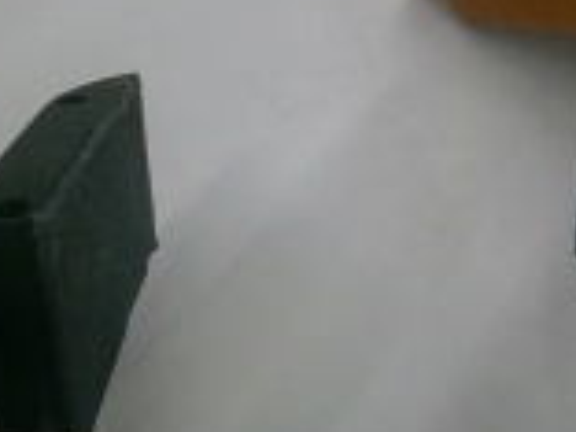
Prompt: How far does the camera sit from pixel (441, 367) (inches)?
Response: About 4.9 inches

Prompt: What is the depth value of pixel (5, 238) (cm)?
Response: About 7.0 centimetres

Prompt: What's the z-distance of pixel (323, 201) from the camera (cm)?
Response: About 13.4 centimetres

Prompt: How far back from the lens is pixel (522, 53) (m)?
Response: About 0.151 metres

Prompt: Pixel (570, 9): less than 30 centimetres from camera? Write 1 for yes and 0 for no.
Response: 1

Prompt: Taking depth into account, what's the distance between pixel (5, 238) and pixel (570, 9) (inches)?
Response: About 4.1 inches

